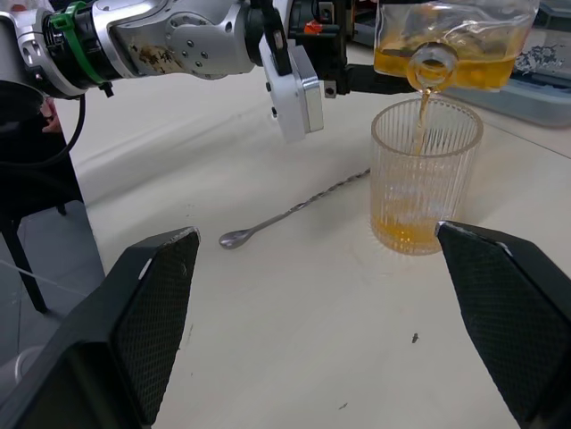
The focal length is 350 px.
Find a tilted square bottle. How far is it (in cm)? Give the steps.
Pixel: (455, 40)
Edge pixels: (375, 45), (523, 45)
Apparent size = 523 - 375 = 148 px
True size ≈ 8.4 cm
Distance = focal length * true size / apparent size = 350 * 8.4 / 148 = 19.9 cm
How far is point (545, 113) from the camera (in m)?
0.329
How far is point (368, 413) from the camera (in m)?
0.194
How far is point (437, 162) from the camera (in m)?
0.202
